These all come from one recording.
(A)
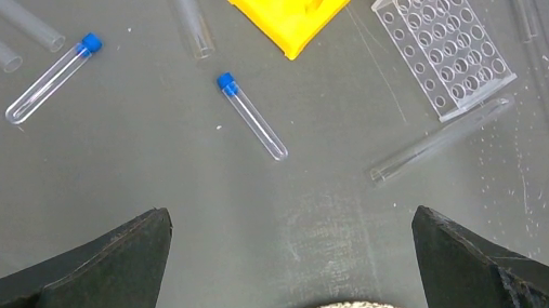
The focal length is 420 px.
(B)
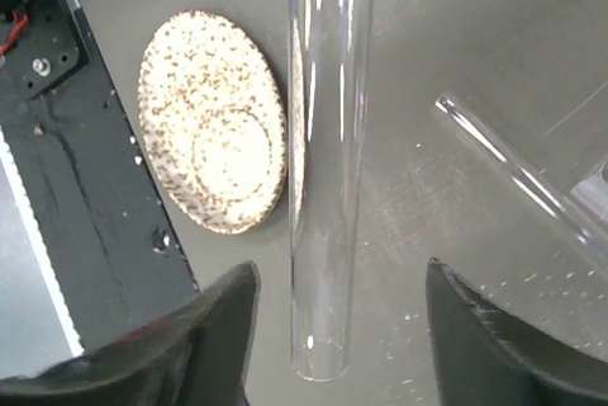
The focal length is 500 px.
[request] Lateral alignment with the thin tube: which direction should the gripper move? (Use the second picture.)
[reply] Right.
